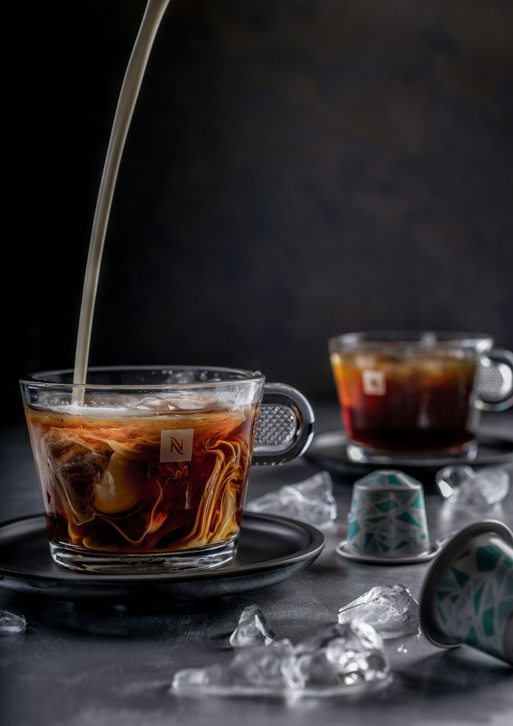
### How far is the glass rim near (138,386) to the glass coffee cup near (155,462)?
approx 2.6 centimetres

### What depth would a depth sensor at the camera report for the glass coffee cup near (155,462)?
It's about 45.4 centimetres away.

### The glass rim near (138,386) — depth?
Roughly 44.7 centimetres.

